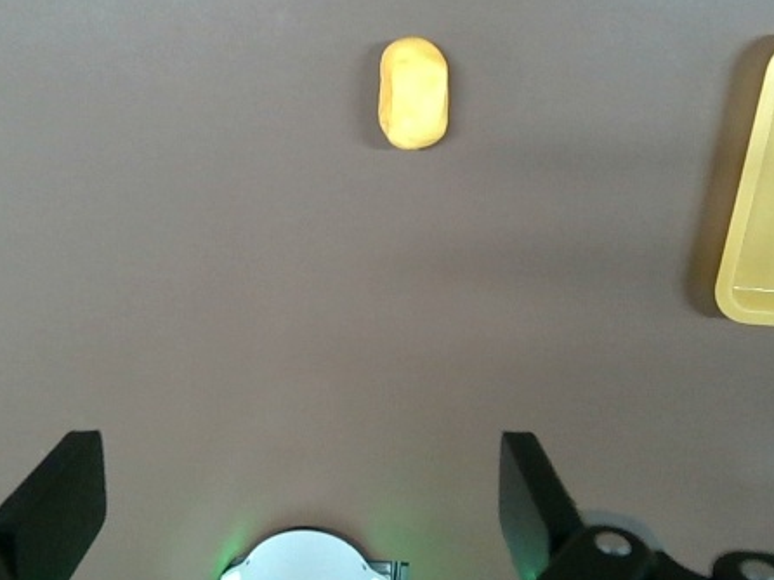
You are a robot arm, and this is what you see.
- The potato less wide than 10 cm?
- yes
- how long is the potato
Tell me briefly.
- About 9.3 cm, I think.
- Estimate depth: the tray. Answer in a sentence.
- The tray sits about 59.6 cm away.
